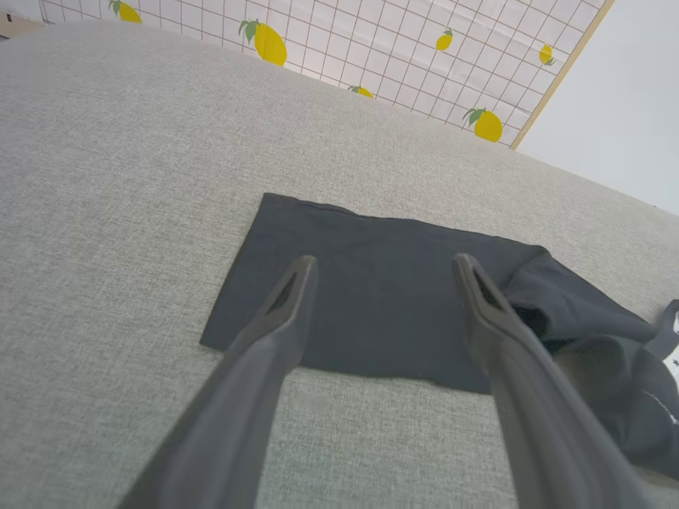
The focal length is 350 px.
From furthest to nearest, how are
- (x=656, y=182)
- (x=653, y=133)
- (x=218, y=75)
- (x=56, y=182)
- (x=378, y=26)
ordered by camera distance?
(x=656, y=182) → (x=653, y=133) → (x=378, y=26) → (x=218, y=75) → (x=56, y=182)

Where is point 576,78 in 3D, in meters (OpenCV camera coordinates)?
(0.667, -0.496, 0.880)

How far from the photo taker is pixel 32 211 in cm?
17.5

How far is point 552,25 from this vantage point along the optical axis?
67.4cm

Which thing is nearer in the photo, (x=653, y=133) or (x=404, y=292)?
(x=404, y=292)

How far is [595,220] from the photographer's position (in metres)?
0.317

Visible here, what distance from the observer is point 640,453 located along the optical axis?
0.142m

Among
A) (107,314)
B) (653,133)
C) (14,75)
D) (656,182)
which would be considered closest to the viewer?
(107,314)

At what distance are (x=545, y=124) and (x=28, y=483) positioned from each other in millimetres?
1241

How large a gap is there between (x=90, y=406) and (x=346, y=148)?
0.733ft

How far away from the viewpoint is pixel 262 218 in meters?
0.198

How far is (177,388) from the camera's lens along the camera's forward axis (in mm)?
142

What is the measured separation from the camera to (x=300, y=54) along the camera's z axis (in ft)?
2.614

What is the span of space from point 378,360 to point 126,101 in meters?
0.247

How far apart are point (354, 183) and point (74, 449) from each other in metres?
0.199

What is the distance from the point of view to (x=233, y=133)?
0.250m

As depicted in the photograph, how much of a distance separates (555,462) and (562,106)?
118.9 centimetres

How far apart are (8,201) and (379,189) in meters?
0.206

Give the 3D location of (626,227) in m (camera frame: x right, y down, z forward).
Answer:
(0.304, -0.029, 0.333)

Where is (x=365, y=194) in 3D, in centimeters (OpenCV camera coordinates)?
(1.9, -4.3, 24.1)

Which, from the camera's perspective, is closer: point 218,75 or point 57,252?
point 57,252

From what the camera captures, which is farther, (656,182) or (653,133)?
(656,182)

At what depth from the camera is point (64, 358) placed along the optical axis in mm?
140
